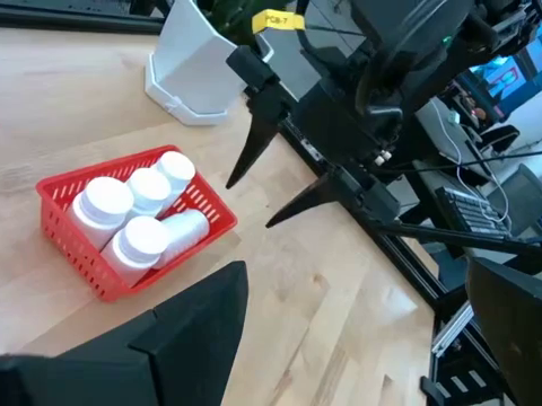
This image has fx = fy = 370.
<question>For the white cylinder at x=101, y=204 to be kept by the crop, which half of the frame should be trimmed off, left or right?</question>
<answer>right</answer>
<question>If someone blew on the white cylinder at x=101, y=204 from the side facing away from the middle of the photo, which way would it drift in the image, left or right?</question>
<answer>right</answer>
